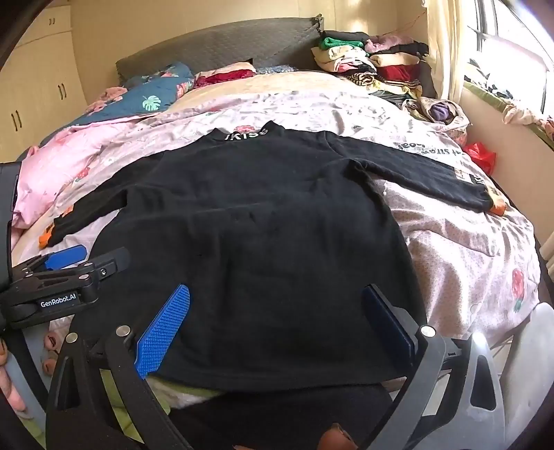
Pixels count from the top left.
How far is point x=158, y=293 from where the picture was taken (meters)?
I'd say 0.19 m.

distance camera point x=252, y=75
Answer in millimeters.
Maybe 1364 mm.

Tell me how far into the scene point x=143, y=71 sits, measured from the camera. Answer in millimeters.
Roughly 1382 mm.

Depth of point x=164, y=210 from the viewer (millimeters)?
Maybe 268 mm.

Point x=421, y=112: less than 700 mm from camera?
nope

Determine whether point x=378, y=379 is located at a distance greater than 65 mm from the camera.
yep

